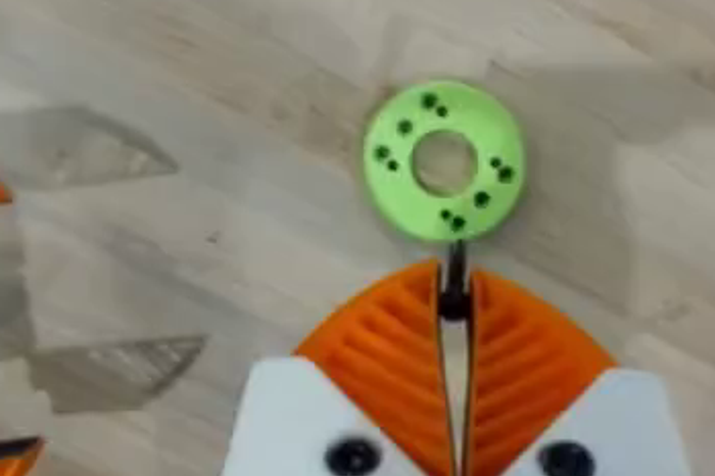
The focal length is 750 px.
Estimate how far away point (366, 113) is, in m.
0.421
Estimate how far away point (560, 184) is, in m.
0.428
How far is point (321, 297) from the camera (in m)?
0.444
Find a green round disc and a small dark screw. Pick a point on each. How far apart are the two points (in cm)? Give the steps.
Green round disc: pixel (444, 105), depth ≈ 40.1 cm
Small dark screw: pixel (566, 462), depth ≈ 13.8 cm
Difference in the image plane ≈ 12.3 cm
Depth difference = 40.1 - 13.8 = 26.3 cm
Distance = √(difference in the image plane² + depth difference²) = √(12.3² + 26.3²) = 29.0 cm
